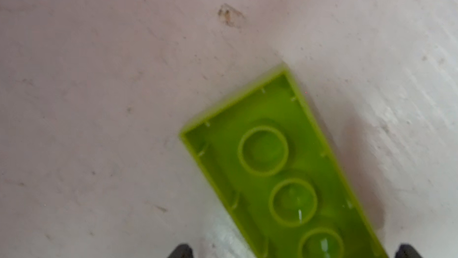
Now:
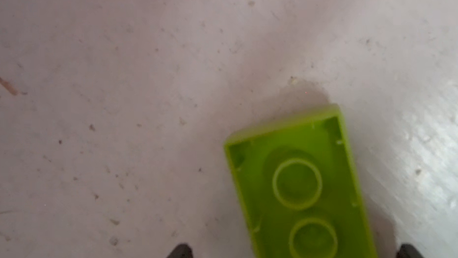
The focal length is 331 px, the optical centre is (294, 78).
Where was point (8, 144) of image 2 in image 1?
out of view
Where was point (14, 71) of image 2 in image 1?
out of view
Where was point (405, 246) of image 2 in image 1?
on the gripper
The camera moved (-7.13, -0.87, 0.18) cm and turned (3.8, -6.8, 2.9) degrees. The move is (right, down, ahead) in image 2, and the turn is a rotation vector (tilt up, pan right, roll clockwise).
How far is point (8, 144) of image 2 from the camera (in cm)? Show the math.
In image 1: out of view, so can't triangulate
Depth ≈ 10.3 cm
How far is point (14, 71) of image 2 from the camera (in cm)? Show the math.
In image 1: out of view, so can't triangulate
Depth ≈ 10.0 cm
